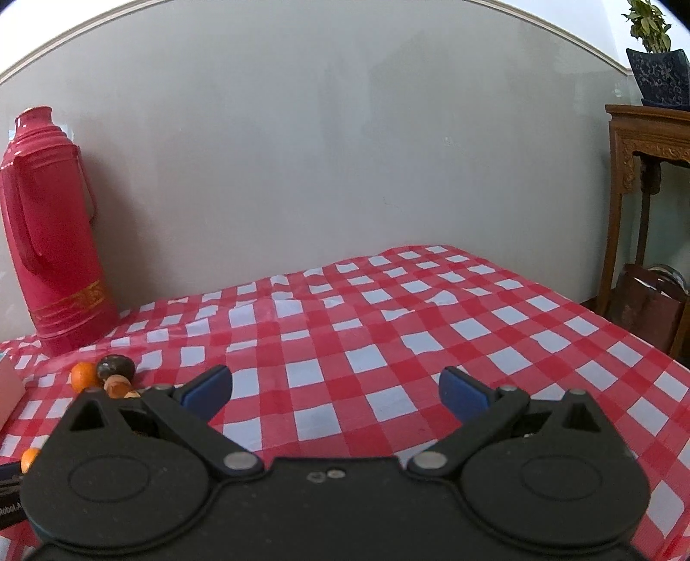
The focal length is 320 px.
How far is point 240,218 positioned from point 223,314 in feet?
0.634

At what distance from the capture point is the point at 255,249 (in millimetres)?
521

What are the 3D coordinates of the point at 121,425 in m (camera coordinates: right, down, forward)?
(-0.053, 0.033, 0.062)

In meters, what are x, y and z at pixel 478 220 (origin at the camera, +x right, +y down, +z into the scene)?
(0.294, -0.149, 0.607)

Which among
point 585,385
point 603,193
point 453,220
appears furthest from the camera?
point 603,193

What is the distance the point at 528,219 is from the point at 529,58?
0.408m

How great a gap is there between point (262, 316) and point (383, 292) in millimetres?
158

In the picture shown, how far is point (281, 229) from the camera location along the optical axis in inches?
20.55

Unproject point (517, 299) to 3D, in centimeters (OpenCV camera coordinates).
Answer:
(22.0, 0.8, 34.6)

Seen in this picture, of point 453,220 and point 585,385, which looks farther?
point 453,220

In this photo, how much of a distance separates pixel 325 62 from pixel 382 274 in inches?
14.63

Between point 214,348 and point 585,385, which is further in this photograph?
point 214,348

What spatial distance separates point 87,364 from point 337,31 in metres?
0.611

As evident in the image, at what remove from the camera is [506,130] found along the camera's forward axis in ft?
1.817

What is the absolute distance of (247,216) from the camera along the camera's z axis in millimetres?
500

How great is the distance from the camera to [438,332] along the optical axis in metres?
0.311

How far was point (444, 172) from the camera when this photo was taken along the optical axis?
0.556 meters

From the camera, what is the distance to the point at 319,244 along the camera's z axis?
54.5cm

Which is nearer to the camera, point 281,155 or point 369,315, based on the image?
point 369,315

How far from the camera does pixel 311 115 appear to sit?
1.536ft

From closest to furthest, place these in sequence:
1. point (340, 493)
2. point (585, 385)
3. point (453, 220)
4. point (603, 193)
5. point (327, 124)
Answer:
point (340, 493) < point (585, 385) < point (327, 124) < point (453, 220) < point (603, 193)

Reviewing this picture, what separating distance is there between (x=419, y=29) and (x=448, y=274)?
0.475m

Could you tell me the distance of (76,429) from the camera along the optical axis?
0.196 feet
